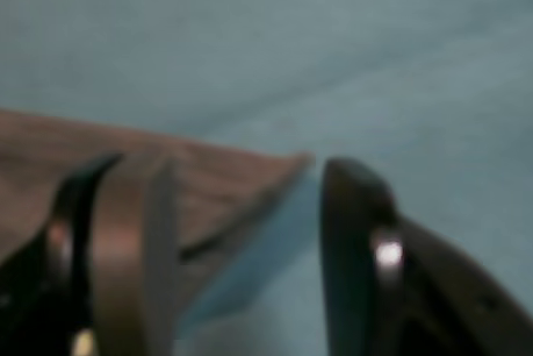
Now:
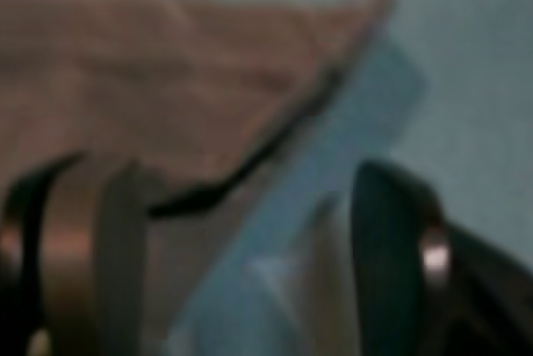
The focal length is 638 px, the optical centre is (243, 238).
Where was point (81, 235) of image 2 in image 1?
moved
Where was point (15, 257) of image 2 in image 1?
on the gripper
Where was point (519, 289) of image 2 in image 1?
on the gripper
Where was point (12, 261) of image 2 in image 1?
on the gripper
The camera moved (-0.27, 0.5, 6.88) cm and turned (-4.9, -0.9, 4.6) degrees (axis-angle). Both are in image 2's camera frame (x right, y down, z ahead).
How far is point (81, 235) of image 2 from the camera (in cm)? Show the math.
Match in image 1: it moved, so can't triangulate
Estimated depth ≈ 8.2 cm
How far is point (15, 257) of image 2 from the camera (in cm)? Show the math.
Match in image 1: it moves with the camera, so can't triangulate
Estimated depth ≈ 8.2 cm
